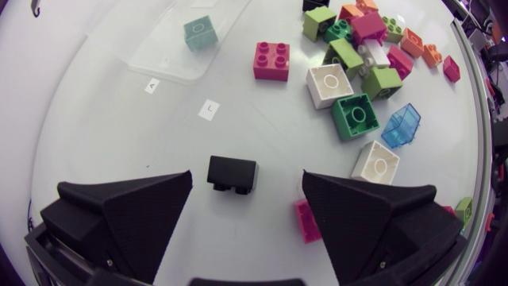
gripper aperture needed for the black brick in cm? around 2.1 cm
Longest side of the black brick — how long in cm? around 3.3 cm
